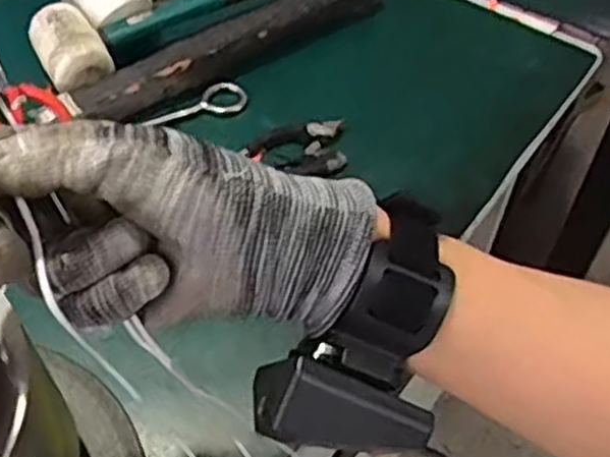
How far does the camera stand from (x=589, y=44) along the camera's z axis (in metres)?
0.627

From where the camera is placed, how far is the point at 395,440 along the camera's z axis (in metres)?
0.308

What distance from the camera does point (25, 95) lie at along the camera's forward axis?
1.771 feet

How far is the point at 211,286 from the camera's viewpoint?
278 millimetres

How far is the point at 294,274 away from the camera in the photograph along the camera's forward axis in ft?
0.934

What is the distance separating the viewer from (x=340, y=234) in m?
0.282

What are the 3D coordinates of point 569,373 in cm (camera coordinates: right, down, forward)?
(9.9, 5.6, 29.8)

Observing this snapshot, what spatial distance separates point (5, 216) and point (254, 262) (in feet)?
0.298

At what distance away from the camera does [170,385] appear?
0.438m

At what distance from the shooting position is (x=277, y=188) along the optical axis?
0.903ft

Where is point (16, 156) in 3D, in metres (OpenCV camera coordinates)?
(-0.097, -0.024, 0.250)

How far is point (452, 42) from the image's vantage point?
620mm

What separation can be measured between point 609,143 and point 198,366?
0.620 m

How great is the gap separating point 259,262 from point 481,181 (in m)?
0.302

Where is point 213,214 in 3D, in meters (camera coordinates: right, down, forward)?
(-0.032, -0.004, 0.261)
